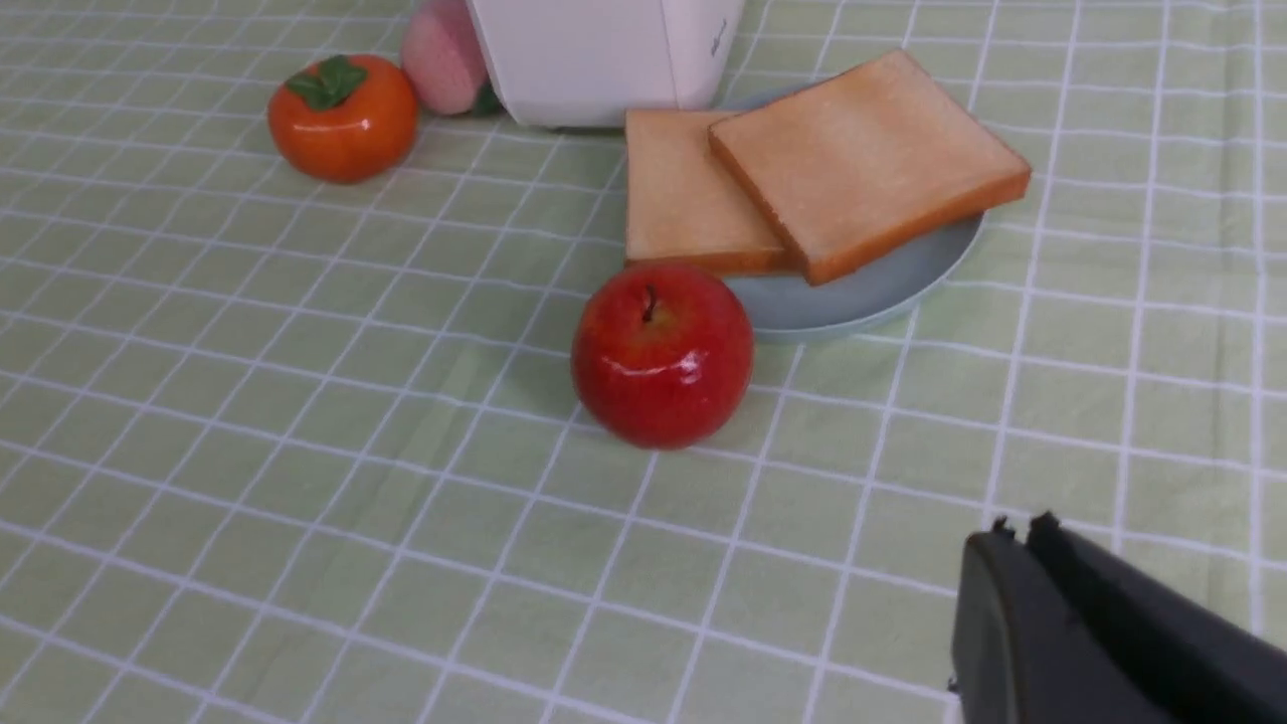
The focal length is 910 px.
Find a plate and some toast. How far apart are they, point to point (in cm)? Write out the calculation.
Plate: at (797, 313), depth ≈ 45.4 cm
Toast: at (865, 162), depth ≈ 45.5 cm
Difference in the image plane ≈ 8.2 cm
Depth difference = 45.5 − 45.4 = 0.1 cm
Straight-line distance = √(difference in the image plane² + depth difference²) = √(8.2² + 0.1²) = 8.2 cm
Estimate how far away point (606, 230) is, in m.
0.52
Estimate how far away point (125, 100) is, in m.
0.72
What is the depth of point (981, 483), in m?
0.38
